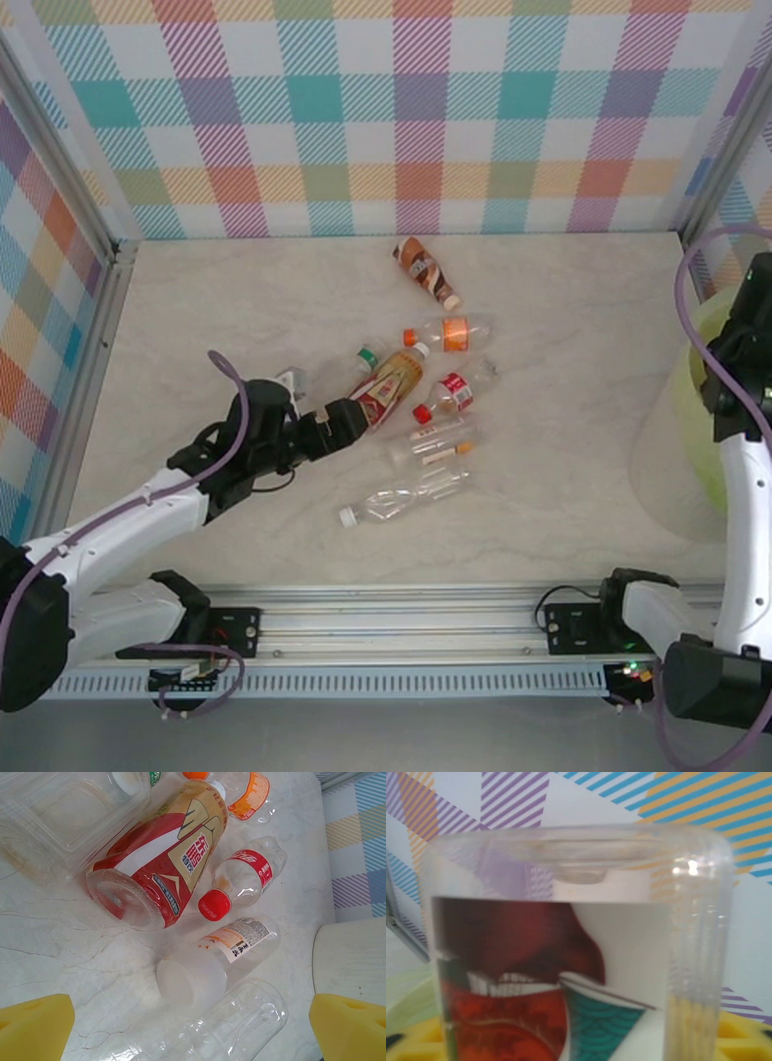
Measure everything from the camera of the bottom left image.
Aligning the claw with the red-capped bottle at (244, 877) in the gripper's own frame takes 5.8 centimeters right and 0.0 centimeters up.
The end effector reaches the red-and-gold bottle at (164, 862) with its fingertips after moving 1.8 centimeters left, 3.4 centimeters up and 9.6 centimeters forward.
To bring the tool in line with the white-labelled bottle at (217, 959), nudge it right.
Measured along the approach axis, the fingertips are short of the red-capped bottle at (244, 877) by 17.5 centimeters.
